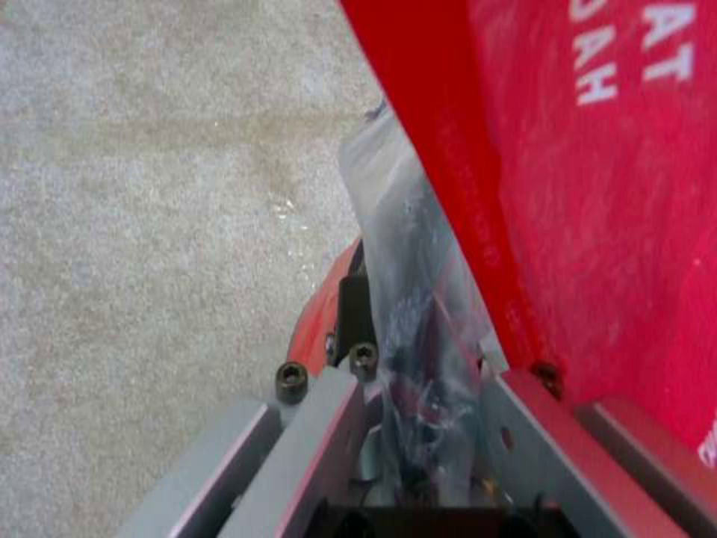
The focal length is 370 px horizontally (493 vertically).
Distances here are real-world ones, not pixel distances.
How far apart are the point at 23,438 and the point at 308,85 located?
527 millimetres

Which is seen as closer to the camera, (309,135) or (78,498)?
(78,498)

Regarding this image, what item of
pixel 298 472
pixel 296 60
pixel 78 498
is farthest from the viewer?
pixel 296 60

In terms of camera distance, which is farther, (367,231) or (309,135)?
(309,135)

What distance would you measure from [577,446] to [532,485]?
14 mm

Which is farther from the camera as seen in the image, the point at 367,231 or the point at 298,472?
the point at 367,231

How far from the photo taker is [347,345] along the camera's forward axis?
0.110 meters

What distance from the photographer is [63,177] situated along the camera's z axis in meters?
0.409

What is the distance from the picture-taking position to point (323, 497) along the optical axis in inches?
2.80

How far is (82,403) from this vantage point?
0.324m

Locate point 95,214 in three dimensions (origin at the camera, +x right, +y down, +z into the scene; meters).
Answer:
(-0.294, -0.047, 0.403)

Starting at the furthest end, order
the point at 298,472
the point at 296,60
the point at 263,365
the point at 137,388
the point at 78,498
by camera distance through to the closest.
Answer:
the point at 296,60 > the point at 263,365 > the point at 137,388 > the point at 78,498 > the point at 298,472

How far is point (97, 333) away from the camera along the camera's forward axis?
1.156ft

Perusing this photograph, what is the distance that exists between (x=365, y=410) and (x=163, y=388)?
12.95 inches

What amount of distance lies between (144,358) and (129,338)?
22 millimetres

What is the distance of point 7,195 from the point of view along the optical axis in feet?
1.247

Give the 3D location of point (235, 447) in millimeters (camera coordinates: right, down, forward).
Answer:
(-24, 26, 72)

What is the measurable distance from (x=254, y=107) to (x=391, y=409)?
1.783ft

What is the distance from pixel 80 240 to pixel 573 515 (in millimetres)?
468

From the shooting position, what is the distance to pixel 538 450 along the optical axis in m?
0.073

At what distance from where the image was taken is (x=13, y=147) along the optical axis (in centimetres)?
40.2

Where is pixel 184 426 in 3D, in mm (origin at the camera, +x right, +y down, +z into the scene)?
(-168, 114, 349)

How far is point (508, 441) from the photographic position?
8.6 centimetres
